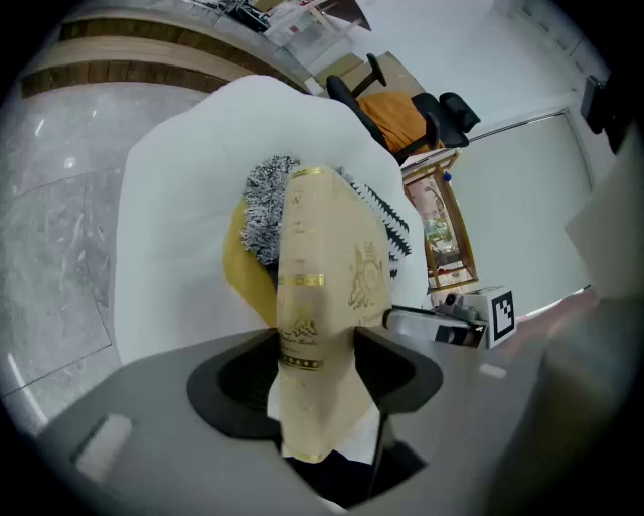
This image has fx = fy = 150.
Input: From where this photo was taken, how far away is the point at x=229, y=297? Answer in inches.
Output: It's roughly 6.7 inches from the lens.
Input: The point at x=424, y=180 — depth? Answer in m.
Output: 0.855 meters.
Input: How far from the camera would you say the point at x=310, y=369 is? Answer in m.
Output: Depth: 0.073 meters.
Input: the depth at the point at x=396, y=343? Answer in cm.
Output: The point at x=396, y=343 sits about 6.1 centimeters away.
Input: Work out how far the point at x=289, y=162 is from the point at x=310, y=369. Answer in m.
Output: About 0.288 meters.
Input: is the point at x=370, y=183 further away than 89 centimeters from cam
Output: no
